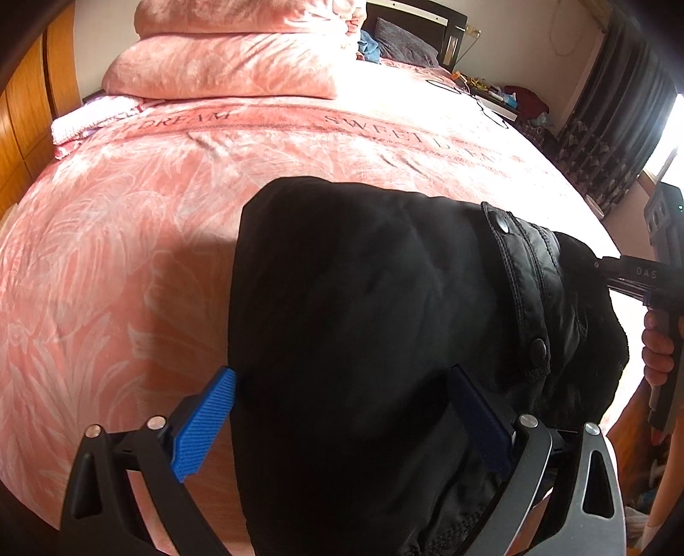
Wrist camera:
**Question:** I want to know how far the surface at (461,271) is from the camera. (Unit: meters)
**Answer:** 0.127 meters.

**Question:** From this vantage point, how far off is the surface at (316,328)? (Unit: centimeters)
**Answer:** The camera is 11.3 centimeters from the surface at (316,328).

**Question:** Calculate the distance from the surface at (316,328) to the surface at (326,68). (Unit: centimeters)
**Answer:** Around 55.3 centimeters.

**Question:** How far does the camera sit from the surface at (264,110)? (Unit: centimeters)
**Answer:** Close to 37.7 centimeters.

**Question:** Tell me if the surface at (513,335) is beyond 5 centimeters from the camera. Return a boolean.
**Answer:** true

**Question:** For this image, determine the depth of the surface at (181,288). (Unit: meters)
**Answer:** I'd say 0.186 meters.

